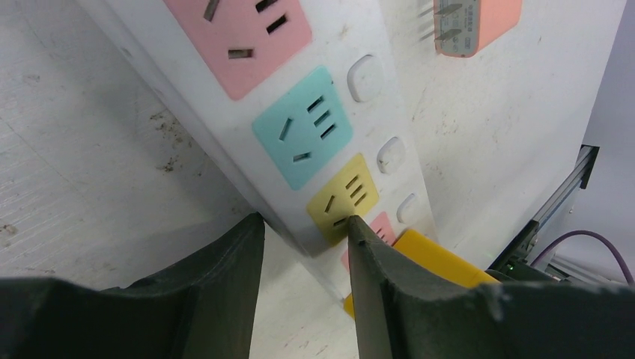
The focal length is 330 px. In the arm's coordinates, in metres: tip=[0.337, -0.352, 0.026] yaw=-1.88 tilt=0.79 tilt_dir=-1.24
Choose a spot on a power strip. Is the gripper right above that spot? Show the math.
Power strip: pixel (269, 74)
Where the gripper would land: (304, 220)
Error right in the picture ≈ -0.023 m
Error up in the picture ≈ 0.067 m
Picture right, in the arm's axes = (cos(yaw), sin(yaw)) = (cos(-1.88), sin(-1.88)) = (-0.304, -0.953)
Picture up, in the arm's axes = (-sin(yaw), cos(yaw)) = (0.953, -0.304)
Move = error right · picture right + error up · picture up = -0.023 · (-0.304, -0.953) + 0.067 · (0.953, -0.304) = (0.071, 0.002) m
New position = tip + move = (0.337, -0.352) + (0.071, 0.002) = (0.408, -0.350) m
Distance to move = √(0.071² + 0.002²) = 0.071 m
Lined up (within 0.02 m)? 0.071 ≥ 0.02, so no
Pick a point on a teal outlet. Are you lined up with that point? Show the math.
Teal outlet: pixel (302, 130)
Where the gripper would land: (304, 220)
Error right in the picture ≈ -0.010 m
Error up in the picture ≈ 0.047 m
Picture right, in the arm's axes = (cos(yaw), sin(yaw)) = (cos(-1.88), sin(-1.88)) = (-0.304, -0.953)
Picture up, in the arm's axes = (-sin(yaw), cos(yaw)) = (0.953, -0.304)
Move = error right · picture right + error up · picture up = -0.010 · (-0.304, -0.953) + 0.047 · (0.953, -0.304) = (0.048, -0.005) m
New position = tip + move = (0.337, -0.352) + (0.048, -0.005) = (0.385, -0.357) m
Distance to move = √(0.048² + (-0.005)²) = 0.048 m
Lined up (within 0.02 m)? 0.048 ≥ 0.02, so no
